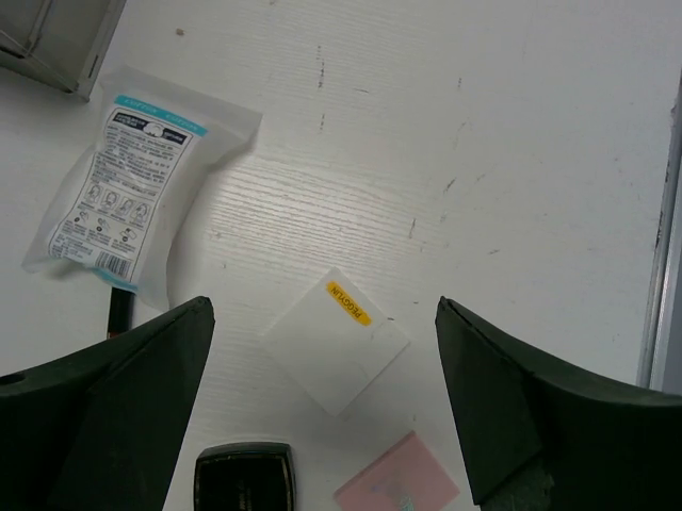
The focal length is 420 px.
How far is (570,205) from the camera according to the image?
1.040 ft

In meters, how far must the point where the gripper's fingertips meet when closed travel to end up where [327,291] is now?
0.15

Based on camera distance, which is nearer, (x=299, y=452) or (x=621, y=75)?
(x=299, y=452)

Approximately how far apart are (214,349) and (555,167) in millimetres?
291

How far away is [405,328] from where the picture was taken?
30.6cm

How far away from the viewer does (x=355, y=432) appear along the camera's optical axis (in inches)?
11.86

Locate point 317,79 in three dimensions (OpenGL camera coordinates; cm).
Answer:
(-1.9, 13.9, -31.5)

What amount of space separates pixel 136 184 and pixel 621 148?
13.96 inches

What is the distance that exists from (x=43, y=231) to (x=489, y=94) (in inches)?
12.89

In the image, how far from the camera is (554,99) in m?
0.32

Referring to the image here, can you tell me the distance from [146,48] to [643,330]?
0.43m

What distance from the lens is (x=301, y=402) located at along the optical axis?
302 mm

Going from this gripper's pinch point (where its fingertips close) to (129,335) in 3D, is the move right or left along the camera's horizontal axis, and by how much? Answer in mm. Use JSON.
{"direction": "left", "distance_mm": 47}

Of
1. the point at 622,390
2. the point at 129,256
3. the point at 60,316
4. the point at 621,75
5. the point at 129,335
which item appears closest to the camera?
the point at 622,390

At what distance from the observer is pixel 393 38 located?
0.32 meters

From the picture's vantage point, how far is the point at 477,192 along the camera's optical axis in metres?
0.32

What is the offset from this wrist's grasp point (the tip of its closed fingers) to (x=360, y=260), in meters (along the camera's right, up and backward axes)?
(0.021, 0.018, -0.159)

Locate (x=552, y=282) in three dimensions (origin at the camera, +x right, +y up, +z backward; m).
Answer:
(0.159, -0.016, -0.313)

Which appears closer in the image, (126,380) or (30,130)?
(126,380)

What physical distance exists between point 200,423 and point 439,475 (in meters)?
0.17

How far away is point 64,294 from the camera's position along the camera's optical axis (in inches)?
11.79

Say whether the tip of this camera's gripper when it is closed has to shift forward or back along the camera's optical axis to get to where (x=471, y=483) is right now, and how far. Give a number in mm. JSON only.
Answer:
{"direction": "back", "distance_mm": 37}

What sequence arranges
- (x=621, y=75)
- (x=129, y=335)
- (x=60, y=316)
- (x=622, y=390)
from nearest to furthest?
(x=622, y=390) < (x=129, y=335) < (x=60, y=316) < (x=621, y=75)

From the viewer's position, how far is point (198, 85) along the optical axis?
0.31 m

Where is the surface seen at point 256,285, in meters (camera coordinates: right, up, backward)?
(-0.062, -0.017, -0.305)

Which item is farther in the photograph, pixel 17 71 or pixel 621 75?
pixel 621 75

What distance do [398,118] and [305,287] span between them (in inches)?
5.74
